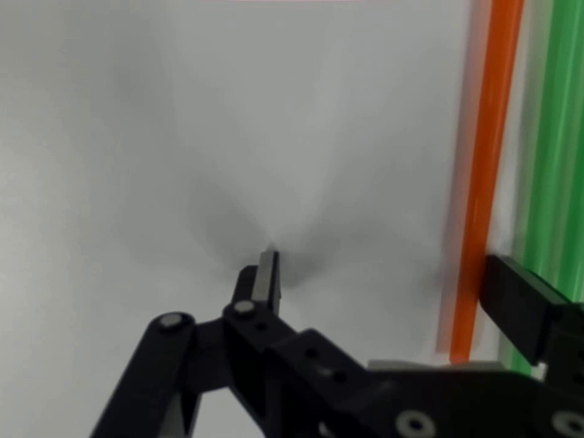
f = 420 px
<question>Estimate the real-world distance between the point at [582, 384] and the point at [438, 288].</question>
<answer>roughly 8.1 centimeters</answer>
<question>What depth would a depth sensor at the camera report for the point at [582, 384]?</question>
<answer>The depth is 8.2 centimeters.</answer>
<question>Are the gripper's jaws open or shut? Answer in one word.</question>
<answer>Open</answer>
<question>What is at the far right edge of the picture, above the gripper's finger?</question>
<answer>Green tubes that look like straws.</answer>
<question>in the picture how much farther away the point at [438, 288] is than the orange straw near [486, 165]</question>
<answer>About 2.7 centimeters further away.</answer>
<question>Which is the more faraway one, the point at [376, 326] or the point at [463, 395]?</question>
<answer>The point at [376, 326], it's more distant.</answer>
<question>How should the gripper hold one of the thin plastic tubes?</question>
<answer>Grip it gently so that it doesn't get crushed or bent.</answer>
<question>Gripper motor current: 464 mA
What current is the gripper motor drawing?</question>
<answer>464 mA</answer>
